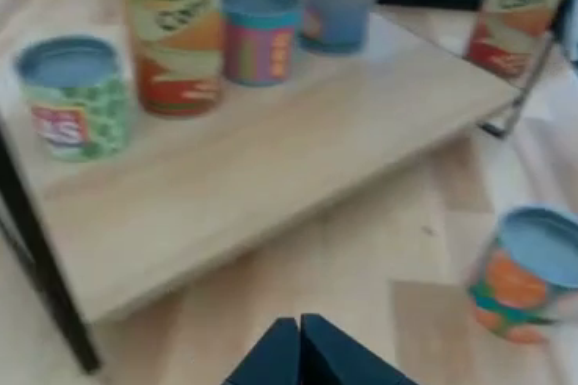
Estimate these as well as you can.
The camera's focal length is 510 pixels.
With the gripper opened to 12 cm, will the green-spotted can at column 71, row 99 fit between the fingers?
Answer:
yes
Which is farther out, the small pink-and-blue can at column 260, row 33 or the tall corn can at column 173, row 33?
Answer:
small pink-and-blue can
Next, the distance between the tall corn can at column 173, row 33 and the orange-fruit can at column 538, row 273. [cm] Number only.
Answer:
26.2
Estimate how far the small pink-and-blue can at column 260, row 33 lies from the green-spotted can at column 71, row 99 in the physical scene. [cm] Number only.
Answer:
15.4
